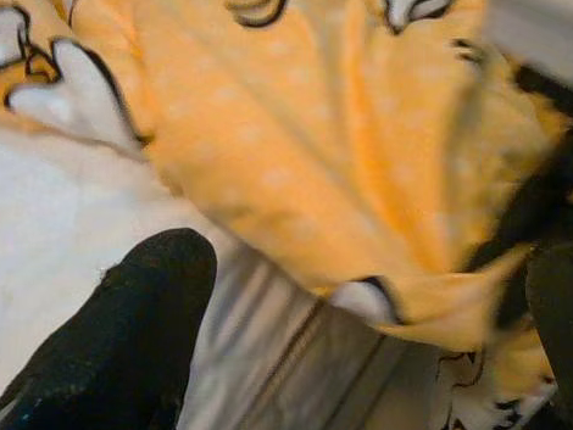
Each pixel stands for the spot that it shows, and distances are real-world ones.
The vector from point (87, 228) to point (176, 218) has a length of 5.6 centimetres.
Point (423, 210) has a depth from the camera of 20.2 centimetres.
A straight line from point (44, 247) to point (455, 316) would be 24.2 centimetres long.
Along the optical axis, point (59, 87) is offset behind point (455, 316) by 17.4 centimetres.
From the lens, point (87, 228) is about 30.5 centimetres away.
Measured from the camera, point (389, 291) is 18.5 centimetres away.
